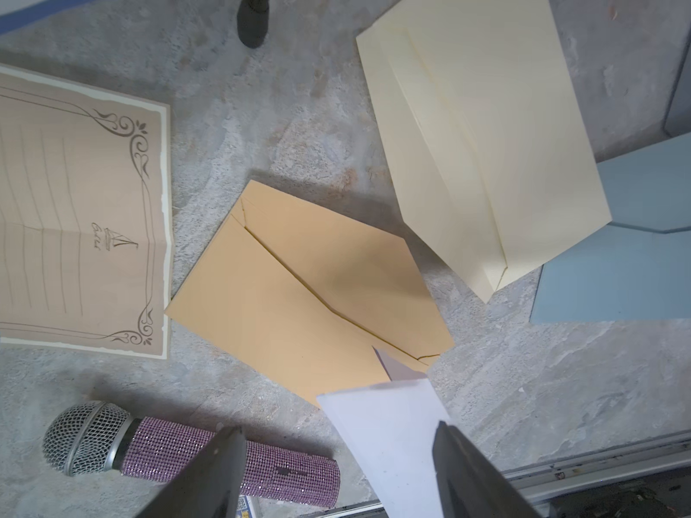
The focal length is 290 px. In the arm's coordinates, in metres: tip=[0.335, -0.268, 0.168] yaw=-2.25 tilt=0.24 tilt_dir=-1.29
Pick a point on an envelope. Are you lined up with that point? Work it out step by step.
Envelope: pixel (302, 292)
Where the gripper would land: (315, 285)
Error right in the image: about -0.011 m
Error up in the image: about -0.005 m
Image right, in the arm's axes = (cos(yaw), sin(yaw)) = (cos(-2.25), sin(-2.25)) = (-0.628, -0.778)
Image up, in the arm's axes = (-sin(yaw), cos(yaw)) = (0.778, -0.628)
Move = error right * image right + error up * image up = -0.011 * (-0.628, -0.778) + (-0.005) * (0.778, -0.628) = (0.003, 0.012) m
Target = tip + move = (0.335, -0.268) + (0.003, 0.012) = (0.338, -0.256) m
Length of the move = sqrt(0.003^2 + 0.012^2) = 0.012 m
Lined up (within 0.02 m)? 0.012 < 0.02, so yes
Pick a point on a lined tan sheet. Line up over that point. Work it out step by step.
Lined tan sheet: pixel (63, 150)
Where the gripper would land: (315, 285)
Error right in the image: about -0.163 m
Error up in the image: about 0.097 m
Image right, in the arm's axes = (cos(yaw), sin(yaw)) = (cos(-2.25), sin(-2.25)) = (-0.628, -0.778)
Image up, in the arm's axes = (-sin(yaw), cos(yaw)) = (0.778, -0.628)
Move = error right * image right + error up * image up = -0.163 * (-0.628, -0.778) + 0.097 * (0.778, -0.628) = (0.178, 0.066) m
Target = tip + move = (0.335, -0.268) + (0.178, 0.066) = (0.513, -0.202) m
Length of the move = sqrt(0.178^2 + 0.066^2) = 0.190 m
Lined up before moving (within 0.02 m)? 0.190 >= 0.02, so no
